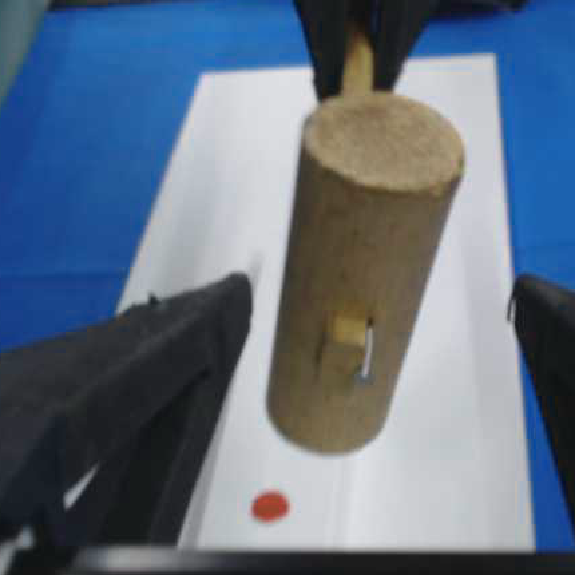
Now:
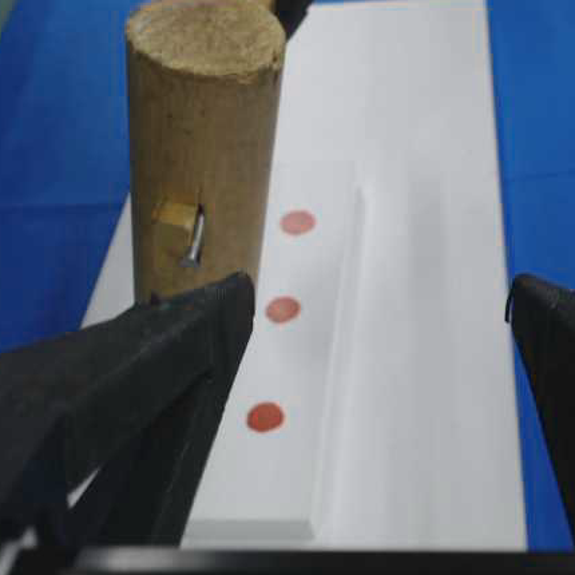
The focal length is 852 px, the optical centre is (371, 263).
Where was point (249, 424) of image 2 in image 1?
[254, 512]
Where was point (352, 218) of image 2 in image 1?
hidden
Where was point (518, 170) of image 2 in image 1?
[529, 240]
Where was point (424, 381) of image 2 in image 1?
[435, 466]
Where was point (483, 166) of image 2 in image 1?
[494, 236]
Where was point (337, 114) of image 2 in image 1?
hidden
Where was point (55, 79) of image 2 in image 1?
[63, 140]
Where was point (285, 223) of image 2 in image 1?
hidden
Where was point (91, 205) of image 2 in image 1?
[96, 272]
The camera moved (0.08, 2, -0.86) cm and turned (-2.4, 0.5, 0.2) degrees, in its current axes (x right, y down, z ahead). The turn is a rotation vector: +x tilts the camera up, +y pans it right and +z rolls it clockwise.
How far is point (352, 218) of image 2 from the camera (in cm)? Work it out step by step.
In image 1: hidden, so can't triangulate
Depth ≈ 44.9 cm
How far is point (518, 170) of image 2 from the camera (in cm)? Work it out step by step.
In image 1: (529, 240)
Lens distortion: small
With the camera's turn undone = (529, 240) rotated by (2.4, -0.5, -0.2) degrees = (521, 204)
Parallax in y = 204 - 170 = 34 px
Pixels from centre = 204 - 263 = -59 px
Depth = (focal length · move down - pixels from centre · move ahead) / parallax = (852 · 2 - (-59) · (-0.86)) / 34 = (1704 - 50.74) / 34 = 1653.26 / 34 = 48.6 cm
